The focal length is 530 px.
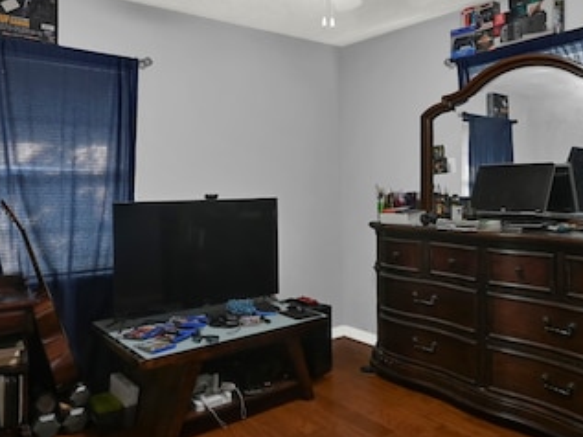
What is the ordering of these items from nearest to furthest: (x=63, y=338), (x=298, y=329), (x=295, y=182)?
(x=63, y=338) < (x=298, y=329) < (x=295, y=182)

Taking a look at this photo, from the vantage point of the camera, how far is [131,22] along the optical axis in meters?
3.15

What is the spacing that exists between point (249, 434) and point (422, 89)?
2.49 metres

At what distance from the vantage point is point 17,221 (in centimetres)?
266

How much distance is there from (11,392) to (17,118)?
4.54 ft

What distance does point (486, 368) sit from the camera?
2.91 m

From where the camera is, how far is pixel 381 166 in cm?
400

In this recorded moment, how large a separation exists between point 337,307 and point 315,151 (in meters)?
1.29

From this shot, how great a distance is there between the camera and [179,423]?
8.52 ft

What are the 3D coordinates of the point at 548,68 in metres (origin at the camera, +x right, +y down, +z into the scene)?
(1.44, -0.85, 3.00)

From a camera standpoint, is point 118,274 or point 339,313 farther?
point 339,313

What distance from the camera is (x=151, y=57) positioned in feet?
10.7

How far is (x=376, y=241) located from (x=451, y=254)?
2.66ft

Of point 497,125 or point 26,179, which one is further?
point 497,125

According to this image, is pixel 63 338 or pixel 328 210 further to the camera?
pixel 328 210

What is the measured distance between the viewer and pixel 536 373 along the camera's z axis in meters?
2.71

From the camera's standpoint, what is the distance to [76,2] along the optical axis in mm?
2937

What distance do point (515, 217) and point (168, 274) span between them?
199 cm

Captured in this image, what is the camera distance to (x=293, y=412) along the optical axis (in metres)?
3.02

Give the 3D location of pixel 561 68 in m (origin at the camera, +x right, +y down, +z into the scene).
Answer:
(1.48, -0.83, 2.95)

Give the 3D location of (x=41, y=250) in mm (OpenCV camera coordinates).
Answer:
(-1369, 170, 2821)

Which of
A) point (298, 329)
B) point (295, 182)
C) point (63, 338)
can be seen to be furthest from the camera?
point (295, 182)

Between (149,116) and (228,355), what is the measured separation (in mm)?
1538
